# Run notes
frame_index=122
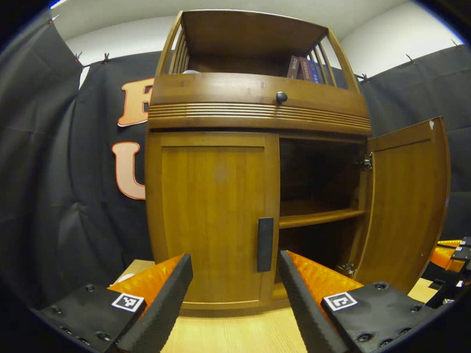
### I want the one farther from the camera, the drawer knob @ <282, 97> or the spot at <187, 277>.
The drawer knob @ <282, 97>.

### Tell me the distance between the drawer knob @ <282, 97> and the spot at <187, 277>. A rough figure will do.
Approx. 39 cm.

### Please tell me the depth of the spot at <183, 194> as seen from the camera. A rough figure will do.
Approx. 36 cm.

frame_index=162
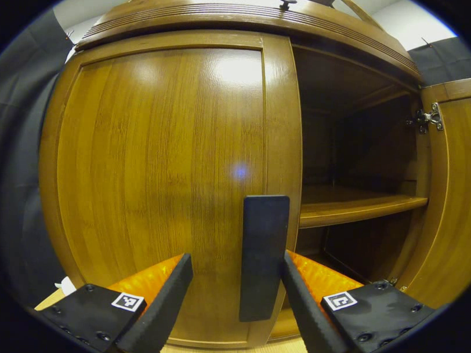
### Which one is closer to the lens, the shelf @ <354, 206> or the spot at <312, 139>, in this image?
The shelf @ <354, 206>.

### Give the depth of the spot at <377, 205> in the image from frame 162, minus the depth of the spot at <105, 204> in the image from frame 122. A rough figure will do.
-60 cm.

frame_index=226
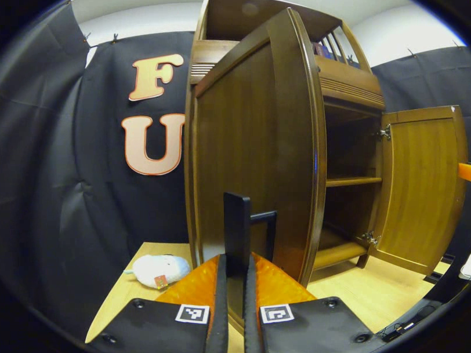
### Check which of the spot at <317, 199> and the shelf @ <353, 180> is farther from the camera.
The shelf @ <353, 180>.

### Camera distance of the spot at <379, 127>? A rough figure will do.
Approx. 42 cm.

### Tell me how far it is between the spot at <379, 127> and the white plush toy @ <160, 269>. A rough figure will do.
Approx. 83 cm.

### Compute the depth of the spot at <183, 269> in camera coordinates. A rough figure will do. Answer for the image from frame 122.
Approx. 12 cm.

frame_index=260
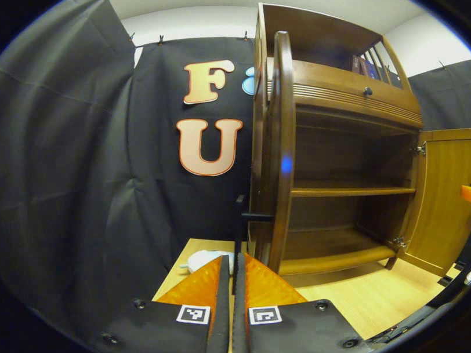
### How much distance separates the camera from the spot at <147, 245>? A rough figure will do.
Approx. 84 cm.

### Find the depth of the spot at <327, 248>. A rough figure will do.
Approx. 62 cm.

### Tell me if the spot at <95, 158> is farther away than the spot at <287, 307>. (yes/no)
Yes.

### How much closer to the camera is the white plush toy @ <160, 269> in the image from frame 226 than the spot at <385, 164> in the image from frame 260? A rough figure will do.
13 cm.

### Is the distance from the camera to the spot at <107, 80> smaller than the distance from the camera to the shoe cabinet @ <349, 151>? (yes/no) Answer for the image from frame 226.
No.

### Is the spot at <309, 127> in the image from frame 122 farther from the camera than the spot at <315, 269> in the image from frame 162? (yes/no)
Yes.

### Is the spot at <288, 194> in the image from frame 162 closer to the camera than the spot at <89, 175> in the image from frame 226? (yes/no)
Yes.

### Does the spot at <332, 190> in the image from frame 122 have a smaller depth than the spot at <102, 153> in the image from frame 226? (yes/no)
Yes.

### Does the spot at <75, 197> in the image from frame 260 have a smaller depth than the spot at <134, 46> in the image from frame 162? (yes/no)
No.

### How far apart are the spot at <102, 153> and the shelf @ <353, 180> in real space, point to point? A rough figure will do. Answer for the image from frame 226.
Approx. 103 cm.

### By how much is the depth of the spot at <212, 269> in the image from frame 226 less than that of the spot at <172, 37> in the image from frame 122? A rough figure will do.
28 cm.

